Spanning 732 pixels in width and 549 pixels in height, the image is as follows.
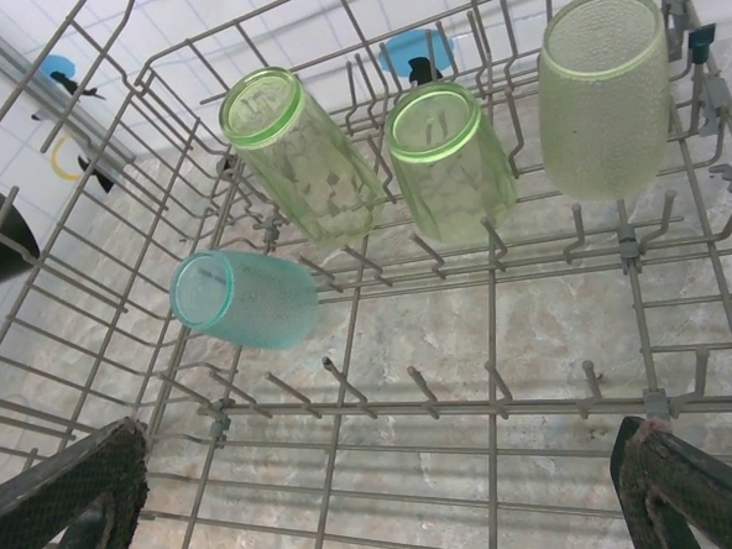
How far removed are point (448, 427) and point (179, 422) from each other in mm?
258

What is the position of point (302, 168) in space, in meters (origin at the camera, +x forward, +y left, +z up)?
(0.336, 0.044, 0.073)

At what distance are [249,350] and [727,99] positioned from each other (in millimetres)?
409

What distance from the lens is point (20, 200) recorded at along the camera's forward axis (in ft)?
2.349

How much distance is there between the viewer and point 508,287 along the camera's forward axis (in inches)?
14.67

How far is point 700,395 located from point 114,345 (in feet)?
1.831

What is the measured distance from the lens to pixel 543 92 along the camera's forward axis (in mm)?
275

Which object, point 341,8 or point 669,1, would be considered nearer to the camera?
point 669,1

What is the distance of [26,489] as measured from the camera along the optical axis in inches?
2.59

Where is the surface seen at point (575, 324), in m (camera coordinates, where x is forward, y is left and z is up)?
(0.335, -0.145, -0.035)

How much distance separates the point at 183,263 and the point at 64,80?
0.576m

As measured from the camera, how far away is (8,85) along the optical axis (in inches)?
27.61

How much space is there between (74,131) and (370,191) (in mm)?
618

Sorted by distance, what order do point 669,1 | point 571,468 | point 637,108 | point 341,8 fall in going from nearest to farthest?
point 637,108, point 571,468, point 669,1, point 341,8

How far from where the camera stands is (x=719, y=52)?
39.9cm

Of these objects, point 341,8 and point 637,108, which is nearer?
point 637,108

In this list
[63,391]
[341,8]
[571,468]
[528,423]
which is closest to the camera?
[571,468]

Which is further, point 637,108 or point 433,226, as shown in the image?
point 433,226

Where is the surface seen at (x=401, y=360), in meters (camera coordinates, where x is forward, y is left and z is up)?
(0.381, -0.028, -0.067)

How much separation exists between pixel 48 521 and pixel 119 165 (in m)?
0.883

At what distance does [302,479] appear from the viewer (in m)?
0.365

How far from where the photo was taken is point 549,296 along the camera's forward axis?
35.4 centimetres

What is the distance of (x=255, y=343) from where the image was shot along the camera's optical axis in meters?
0.356
